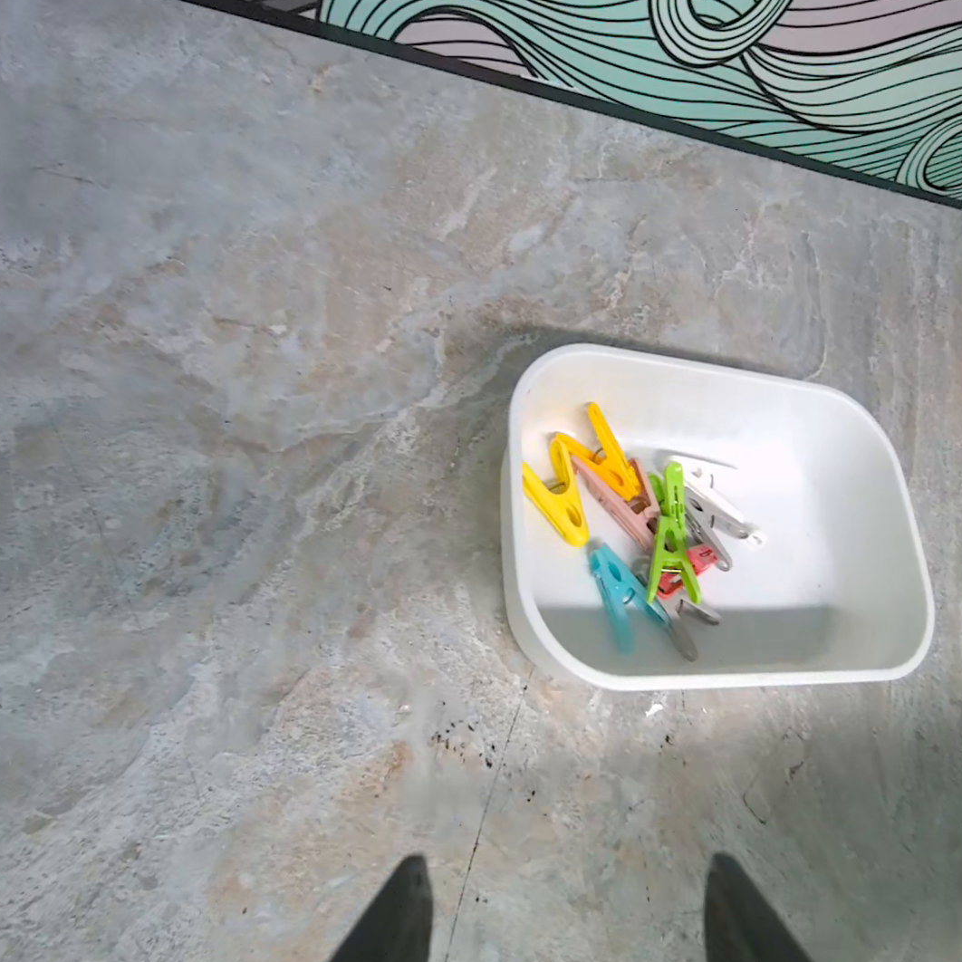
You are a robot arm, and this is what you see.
<question>The distance from the gripper fingertips to the white storage box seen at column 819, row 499 is what? Report lengths in centimetres. No need to be exact. Use a full sentence.</question>
<answer>From the fingertips, the distance to the white storage box comes to 38 cm.</answer>
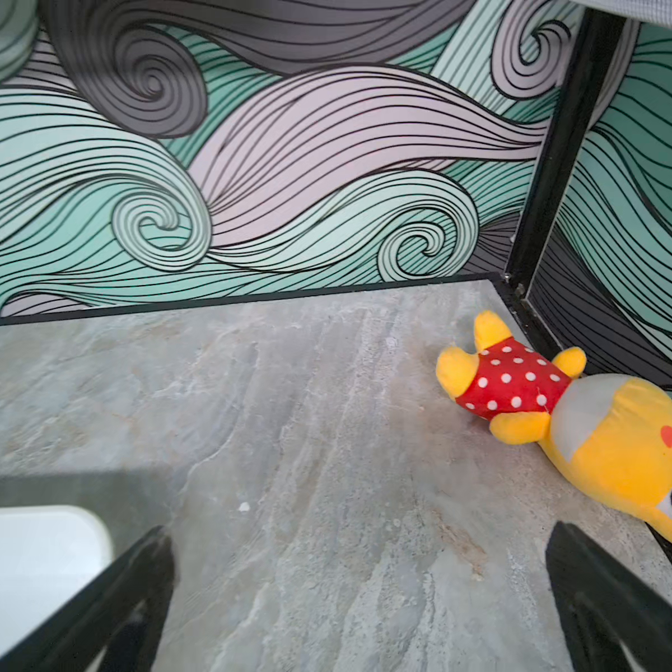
<question>The distance from the gripper fingertips to the yellow plush toy is what? Report lengths in centimetres. No need to be exact. Use a full sentence.</question>
<answer>From the fingertips, the distance to the yellow plush toy comes to 25 cm.</answer>
